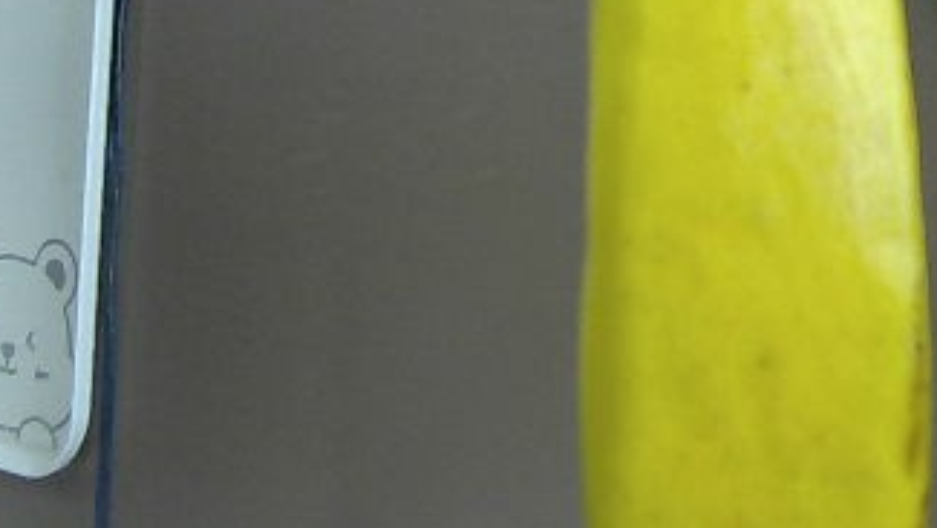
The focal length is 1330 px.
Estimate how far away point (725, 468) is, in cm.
11.8
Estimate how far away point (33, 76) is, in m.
0.66
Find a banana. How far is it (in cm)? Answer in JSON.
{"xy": [759, 405], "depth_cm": 11.8}
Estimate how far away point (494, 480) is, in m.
0.50
